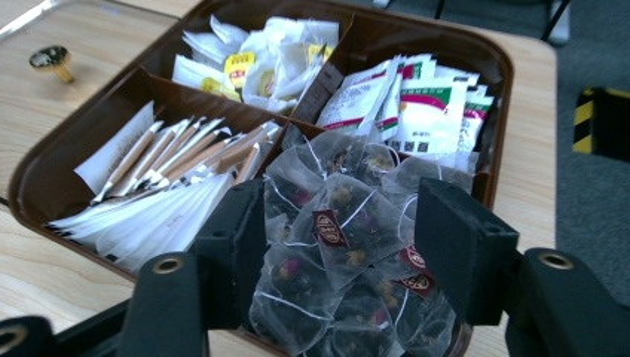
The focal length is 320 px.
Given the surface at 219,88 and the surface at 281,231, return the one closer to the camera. The closer one is the surface at 281,231.
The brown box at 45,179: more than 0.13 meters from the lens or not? yes
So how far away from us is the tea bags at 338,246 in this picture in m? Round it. Roughly 0.16 meters from the viewpoint.
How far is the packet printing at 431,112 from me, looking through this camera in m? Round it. It's about 0.22 meters away.
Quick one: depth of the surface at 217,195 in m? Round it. The surface at 217,195 sits about 0.18 meters away.
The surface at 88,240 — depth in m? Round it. 0.17 meters from the camera.
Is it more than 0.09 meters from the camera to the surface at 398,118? yes
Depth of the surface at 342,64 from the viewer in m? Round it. I'd estimate 0.28 meters.
